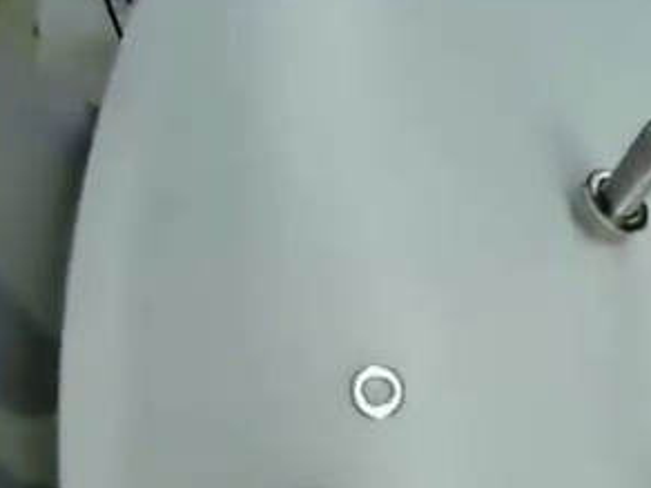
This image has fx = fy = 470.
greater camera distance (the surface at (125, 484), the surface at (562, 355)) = surface at (562, 355)
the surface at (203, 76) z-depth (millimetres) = 247
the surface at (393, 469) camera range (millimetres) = 143
